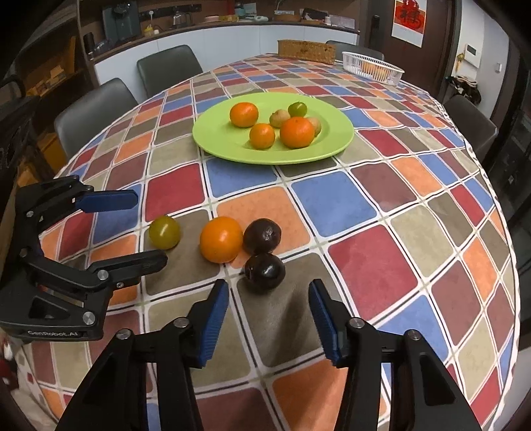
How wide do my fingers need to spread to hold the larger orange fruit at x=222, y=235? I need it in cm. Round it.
About 3 centimetres.
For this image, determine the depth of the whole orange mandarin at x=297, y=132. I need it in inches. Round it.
The depth is 8 inches.
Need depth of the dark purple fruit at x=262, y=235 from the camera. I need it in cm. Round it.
Somewhere near 14 centimetres.
